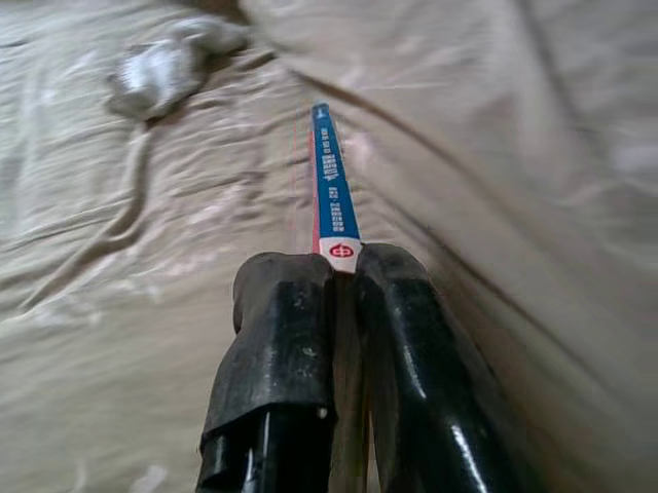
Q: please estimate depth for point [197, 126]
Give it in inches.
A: ~19.4 in.
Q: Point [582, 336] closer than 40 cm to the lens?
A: Yes.
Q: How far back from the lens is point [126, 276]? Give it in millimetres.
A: ~383 mm.
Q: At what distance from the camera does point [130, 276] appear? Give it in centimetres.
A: ~38.3 cm.
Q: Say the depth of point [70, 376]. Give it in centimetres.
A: ~33.3 cm.
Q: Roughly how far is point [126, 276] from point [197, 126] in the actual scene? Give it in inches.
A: ~8.1 in.
